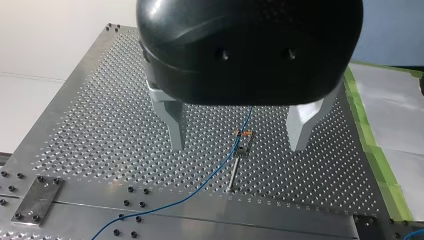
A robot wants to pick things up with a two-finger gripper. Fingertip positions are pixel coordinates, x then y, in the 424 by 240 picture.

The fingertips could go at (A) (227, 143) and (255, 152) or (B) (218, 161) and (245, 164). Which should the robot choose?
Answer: A

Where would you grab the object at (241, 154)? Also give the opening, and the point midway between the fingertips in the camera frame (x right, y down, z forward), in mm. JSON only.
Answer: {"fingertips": [[230, 140], [256, 147]], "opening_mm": 48, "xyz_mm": [50, 25, 543]}

